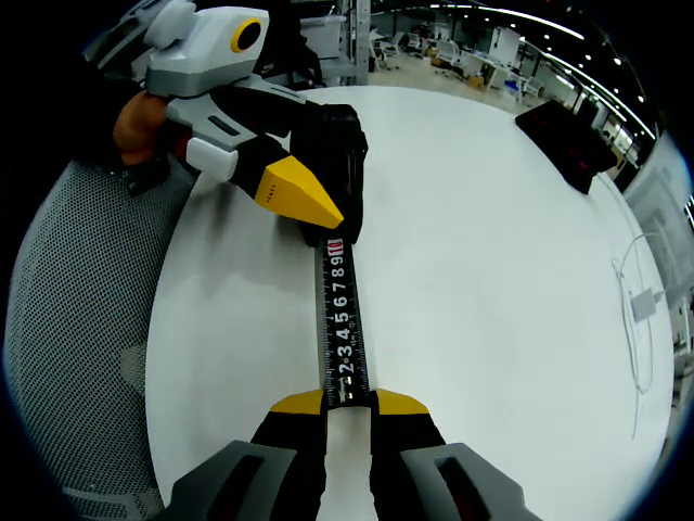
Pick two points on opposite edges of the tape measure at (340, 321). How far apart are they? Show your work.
Physical span ≈ 2.3 cm
Edges: (318, 324), (360, 320)
Span in pixels = √((360 - 318)² + (324 - 320)²) = 42 px
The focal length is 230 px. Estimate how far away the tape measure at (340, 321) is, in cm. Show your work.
Depth = focal length · physical span / span in pixels = 230 · 2.3 / 42 = 12.6 cm
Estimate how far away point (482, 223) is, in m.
0.178
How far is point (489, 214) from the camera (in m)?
0.183
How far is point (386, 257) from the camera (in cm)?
16.3
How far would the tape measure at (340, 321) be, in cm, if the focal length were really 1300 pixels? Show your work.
Depth = focal length · physical span / span in pixels = 1300 · 2.3 / 42 = 71.2 cm
